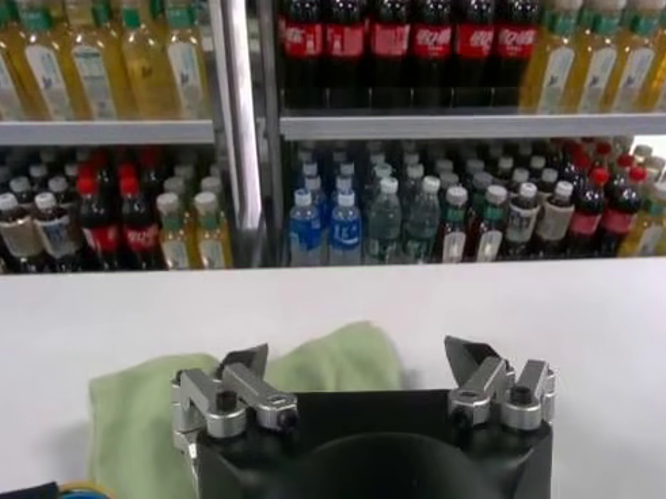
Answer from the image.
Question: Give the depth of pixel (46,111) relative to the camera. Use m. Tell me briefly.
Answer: Somewhere near 0.76 meters.

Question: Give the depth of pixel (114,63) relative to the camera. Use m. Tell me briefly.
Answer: Somewhere near 0.72 meters.

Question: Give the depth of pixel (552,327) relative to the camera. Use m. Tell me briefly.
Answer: Somewhere near 0.25 meters.

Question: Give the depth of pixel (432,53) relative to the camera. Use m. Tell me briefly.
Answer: Somewhere near 0.73 meters.

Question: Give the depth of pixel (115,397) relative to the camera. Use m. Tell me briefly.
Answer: Somewhere near 0.21 meters.

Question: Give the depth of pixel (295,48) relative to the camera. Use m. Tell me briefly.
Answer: Somewhere near 0.71 meters.

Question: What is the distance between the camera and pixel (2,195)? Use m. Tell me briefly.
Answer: It's roughly 0.83 meters from the lens.

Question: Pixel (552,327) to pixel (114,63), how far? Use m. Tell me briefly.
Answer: approx 0.75 meters

